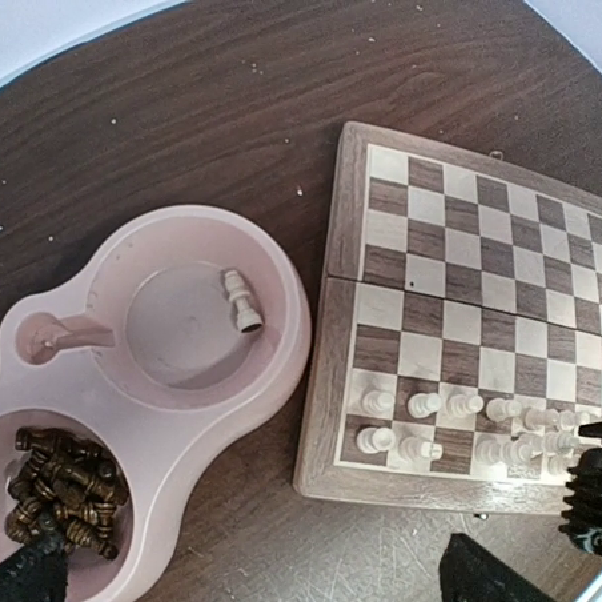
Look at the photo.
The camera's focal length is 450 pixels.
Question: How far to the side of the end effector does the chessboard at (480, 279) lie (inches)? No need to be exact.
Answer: 6 inches to the right

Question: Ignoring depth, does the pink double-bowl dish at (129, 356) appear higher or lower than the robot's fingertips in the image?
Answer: higher

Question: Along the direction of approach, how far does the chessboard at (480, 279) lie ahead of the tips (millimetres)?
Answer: 227 millimetres

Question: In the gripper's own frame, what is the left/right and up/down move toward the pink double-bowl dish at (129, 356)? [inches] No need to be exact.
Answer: 3 inches to the left, 2 inches down

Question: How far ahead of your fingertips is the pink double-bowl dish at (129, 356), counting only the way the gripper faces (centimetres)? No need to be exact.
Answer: 20 centimetres

